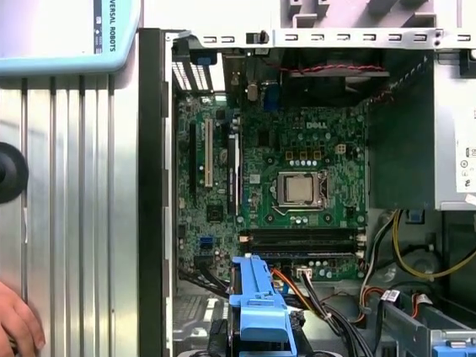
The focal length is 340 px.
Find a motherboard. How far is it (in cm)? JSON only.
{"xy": [271, 187], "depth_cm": 42.9}
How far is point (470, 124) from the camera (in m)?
0.292
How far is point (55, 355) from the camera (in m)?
0.452
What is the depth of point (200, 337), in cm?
29.0
